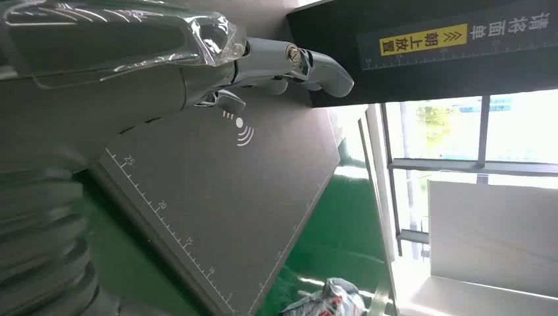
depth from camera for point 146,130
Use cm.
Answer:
24.8 cm, roughly.
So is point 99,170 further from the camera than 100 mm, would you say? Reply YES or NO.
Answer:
YES
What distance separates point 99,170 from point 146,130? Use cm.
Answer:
Straight line: 5.0 cm.
